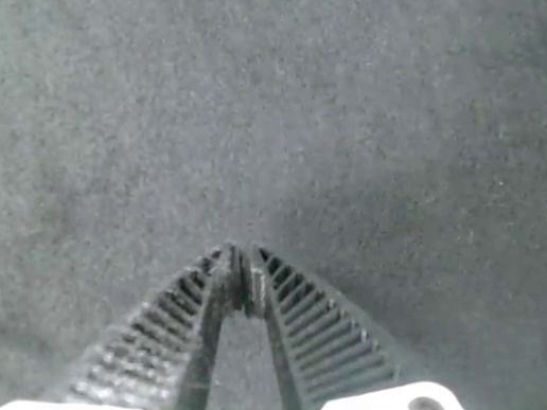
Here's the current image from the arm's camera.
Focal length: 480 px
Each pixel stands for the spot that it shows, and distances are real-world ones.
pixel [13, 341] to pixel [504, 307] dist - 152 mm
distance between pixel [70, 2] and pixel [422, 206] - 131 mm
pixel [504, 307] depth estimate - 145 mm
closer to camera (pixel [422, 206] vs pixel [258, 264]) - pixel [258, 264]
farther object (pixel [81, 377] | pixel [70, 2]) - pixel [70, 2]
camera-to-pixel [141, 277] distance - 152 mm
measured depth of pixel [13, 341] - 154 mm
